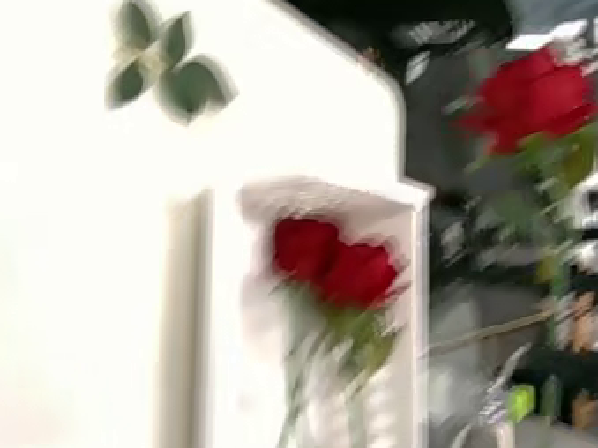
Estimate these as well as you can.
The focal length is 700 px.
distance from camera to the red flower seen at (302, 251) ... 26.3 in
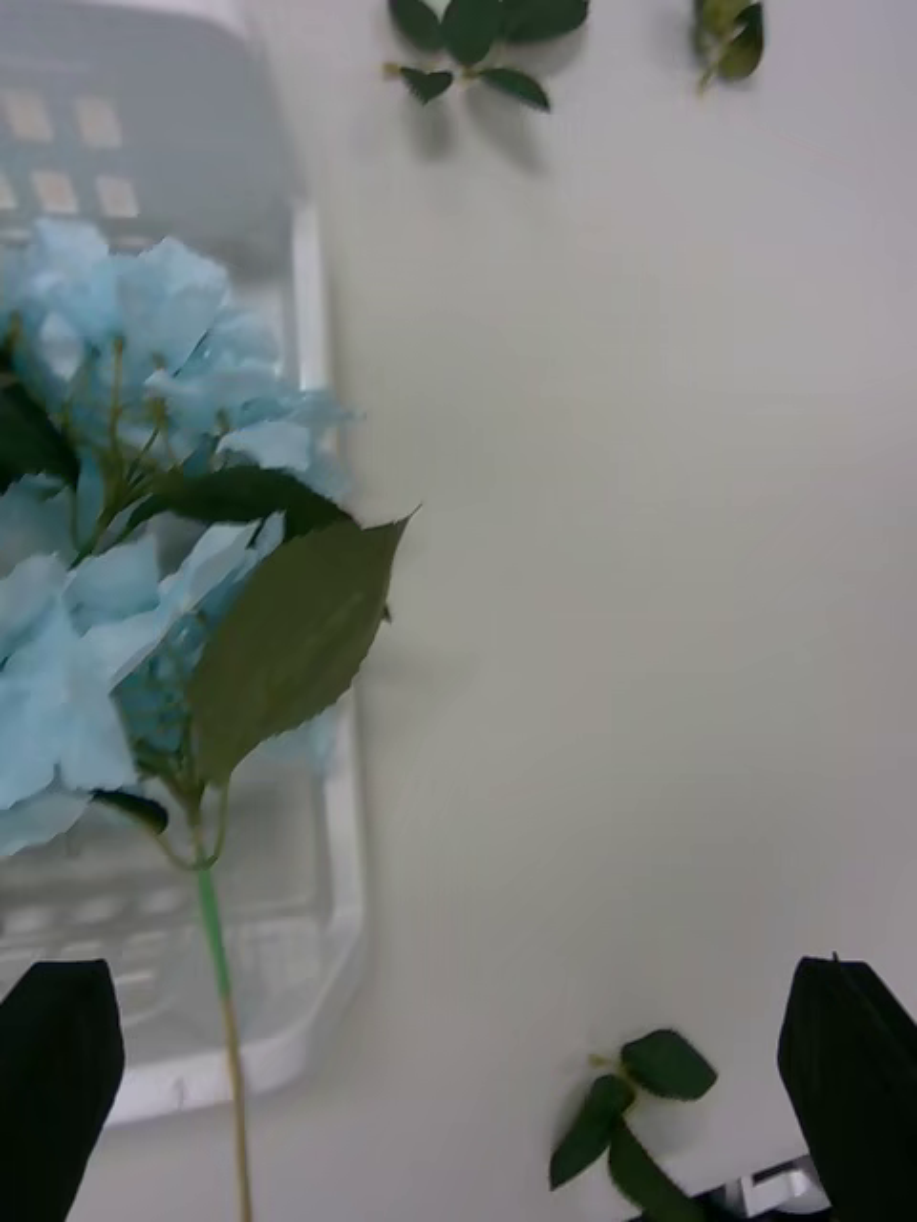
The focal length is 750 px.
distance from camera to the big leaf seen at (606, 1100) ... 14.0 in
